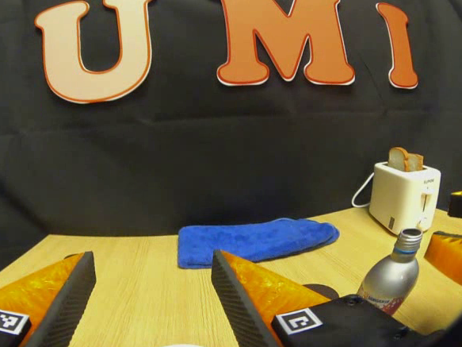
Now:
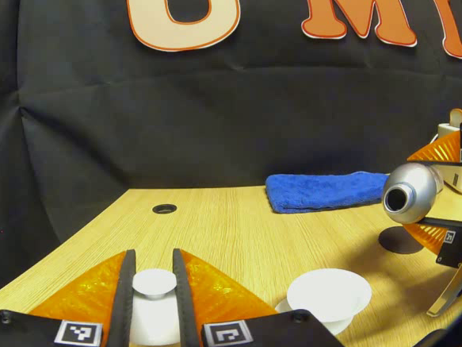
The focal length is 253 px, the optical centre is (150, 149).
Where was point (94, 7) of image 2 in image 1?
[15, 49]
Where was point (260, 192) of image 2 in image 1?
[172, 243]
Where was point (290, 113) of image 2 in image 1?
[201, 164]
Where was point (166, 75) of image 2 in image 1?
[76, 128]
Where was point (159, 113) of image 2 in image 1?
[68, 164]
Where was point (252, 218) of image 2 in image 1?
[155, 272]
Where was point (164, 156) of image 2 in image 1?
[75, 206]
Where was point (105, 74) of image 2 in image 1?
[18, 123]
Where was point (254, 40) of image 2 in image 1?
[166, 90]
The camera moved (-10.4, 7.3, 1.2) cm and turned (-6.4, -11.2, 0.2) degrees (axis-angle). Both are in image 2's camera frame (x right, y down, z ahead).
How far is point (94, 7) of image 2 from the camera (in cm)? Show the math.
In image 1: (15, 49)
Lens distortion: too large to triangulate
Estimated depth: about 56.0 cm
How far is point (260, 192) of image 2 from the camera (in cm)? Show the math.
In image 1: (172, 243)
Lens distortion: too large to triangulate
Estimated depth: about 59.4 cm
